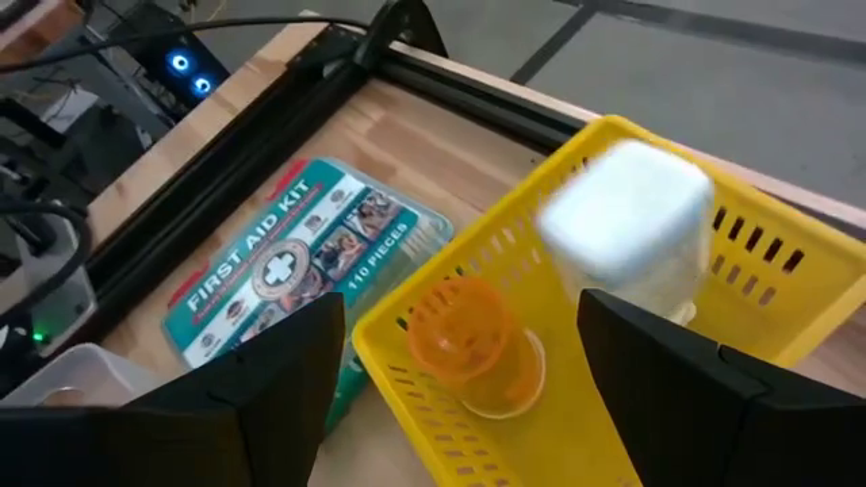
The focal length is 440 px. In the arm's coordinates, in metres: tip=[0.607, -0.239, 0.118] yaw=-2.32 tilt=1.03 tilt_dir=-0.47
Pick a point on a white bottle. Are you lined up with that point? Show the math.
White bottle: at (624, 221)
Going straight down, the gripper lands at: (560, 419)
Gap right in the picture ≈ 0.042 m
Gap up in the picture ≈ 0.037 m
Picture right, in the arm's axes = (cos(yaw), sin(yaw)) = (cos(-2.32), sin(-2.32)) = (-0.681, -0.732)
Picture up, in the arm's axes = (-sin(yaw), cos(yaw)) = (0.732, -0.681)
Move = gap right · picture right + gap up · picture up = 0.042 · (-0.681, -0.732) + 0.037 · (0.732, -0.681) = (-0.002, -0.056) m
Goal = tip + move = (0.607, -0.239) + (-0.002, -0.056) = (0.605, -0.295) m
Distance to move = √((-0.002)² + (-0.056)²) = 0.056 m
Lined up (within 0.02 m)? 0.056 ≥ 0.02, so no
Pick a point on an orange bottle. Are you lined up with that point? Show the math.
Orange bottle: at (474, 346)
Going straight down, the gripper lands at: (560, 419)
Gap right in the picture ≈ -0.025 m
Gap up in the picture ≈ 0.024 m
Picture right, in the arm's axes = (cos(yaw), sin(yaw)) = (cos(-2.32), sin(-2.32)) = (-0.681, -0.732)
Picture up, in the arm's axes = (-sin(yaw), cos(yaw)) = (0.732, -0.681)
Move = gap right · picture right + gap up · picture up = -0.025 · (-0.681, -0.732) + 0.024 · (0.732, -0.681) = (0.035, 0.002) m
Goal = tip + move = (0.607, -0.239) + (0.035, 0.002) = (0.642, -0.237) m
Distance to move = √(0.035² + 0.002²) = 0.035 m
Lined up (within 0.02 m)? 0.035 ≥ 0.02, so no
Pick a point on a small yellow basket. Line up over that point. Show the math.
Small yellow basket: at (782, 291)
Going straight down, the gripper lands at: (560, 419)
Gap right in the picture ≈ 0.095 m
Gap up in the picture ≈ 0.035 m
Picture right, in the arm's axes = (cos(yaw), sin(yaw)) = (cos(-2.32), sin(-2.32)) = (-0.681, -0.732)
Picture up, in the arm's axes = (-sin(yaw), cos(yaw)) = (0.732, -0.681)
Move = gap right · picture right + gap up · picture up = 0.095 · (-0.681, -0.732) + 0.035 · (0.732, -0.681) = (-0.039, -0.093) m
Goal = tip + move = (0.607, -0.239) + (-0.039, -0.093) = (0.568, -0.332) m
Distance to move = √((-0.039)² + (-0.093)²) = 0.101 m
Already lined up (within 0.02 m)? 0.101 ≥ 0.02, so no
